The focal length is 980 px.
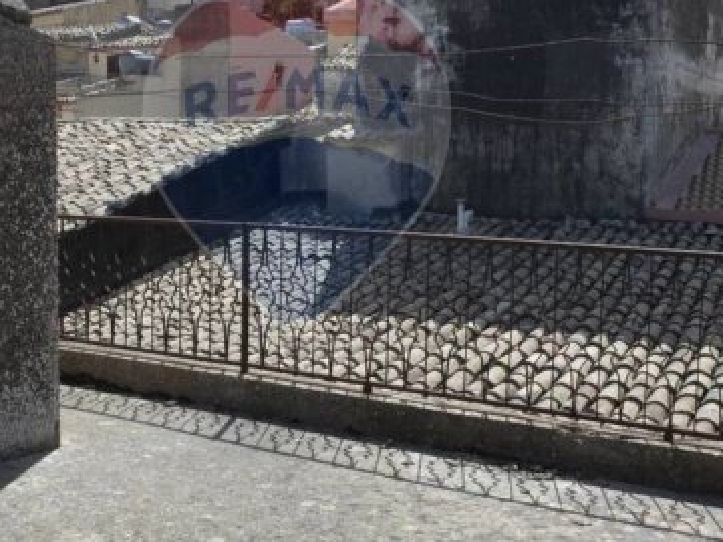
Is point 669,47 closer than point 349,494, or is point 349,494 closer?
point 349,494

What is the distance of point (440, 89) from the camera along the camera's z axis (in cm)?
1359

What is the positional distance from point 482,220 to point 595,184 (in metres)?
1.51

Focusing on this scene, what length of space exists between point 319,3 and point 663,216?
23.4 m

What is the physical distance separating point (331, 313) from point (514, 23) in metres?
7.12

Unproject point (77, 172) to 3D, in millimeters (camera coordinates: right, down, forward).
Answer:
(-3665, -1272, 12319)

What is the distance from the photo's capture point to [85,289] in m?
7.86

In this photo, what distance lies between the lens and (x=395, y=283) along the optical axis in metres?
10.2

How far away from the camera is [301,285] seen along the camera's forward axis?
7.55 m

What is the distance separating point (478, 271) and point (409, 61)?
4451 mm

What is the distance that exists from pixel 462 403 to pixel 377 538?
5.44 ft

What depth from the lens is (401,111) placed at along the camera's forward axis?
13960 millimetres

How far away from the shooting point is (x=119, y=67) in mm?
25450

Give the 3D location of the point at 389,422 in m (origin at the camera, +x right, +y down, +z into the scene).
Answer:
(0.16, 0.89, 5.93)

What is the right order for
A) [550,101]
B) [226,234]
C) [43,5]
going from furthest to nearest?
1. [43,5]
2. [550,101]
3. [226,234]

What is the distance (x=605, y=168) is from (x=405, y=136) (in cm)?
283

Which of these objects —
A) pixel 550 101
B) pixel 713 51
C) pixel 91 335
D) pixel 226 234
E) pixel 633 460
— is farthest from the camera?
pixel 713 51

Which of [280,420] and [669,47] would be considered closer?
[280,420]

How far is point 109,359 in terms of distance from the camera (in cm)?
699

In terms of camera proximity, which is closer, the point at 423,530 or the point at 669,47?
the point at 423,530

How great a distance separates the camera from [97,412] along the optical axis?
20.9ft

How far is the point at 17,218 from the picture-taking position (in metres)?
5.08

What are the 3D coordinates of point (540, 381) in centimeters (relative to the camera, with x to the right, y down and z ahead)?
(120, 74, 676)
